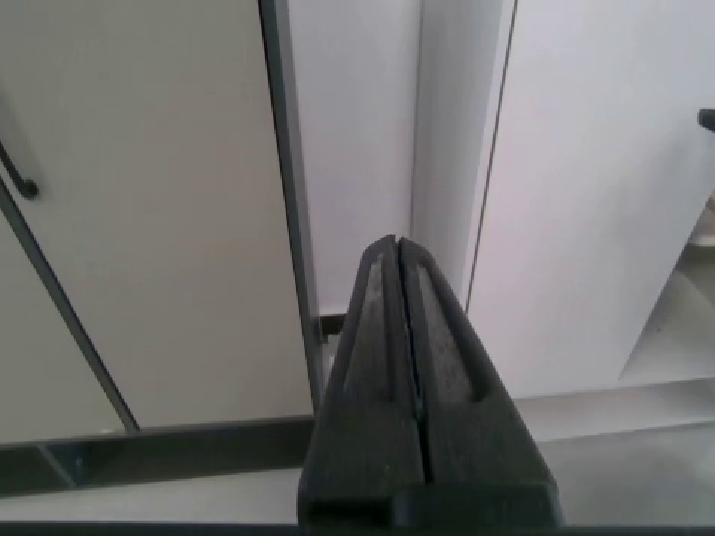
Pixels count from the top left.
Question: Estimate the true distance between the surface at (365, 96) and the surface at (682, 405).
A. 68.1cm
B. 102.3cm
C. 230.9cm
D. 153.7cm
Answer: A

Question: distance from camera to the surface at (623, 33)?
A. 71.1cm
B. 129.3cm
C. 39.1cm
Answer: C

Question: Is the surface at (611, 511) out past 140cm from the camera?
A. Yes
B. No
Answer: B

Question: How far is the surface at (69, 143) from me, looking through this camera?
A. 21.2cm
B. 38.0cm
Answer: B

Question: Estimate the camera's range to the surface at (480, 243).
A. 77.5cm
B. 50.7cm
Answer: B

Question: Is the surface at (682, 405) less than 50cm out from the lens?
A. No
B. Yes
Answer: A

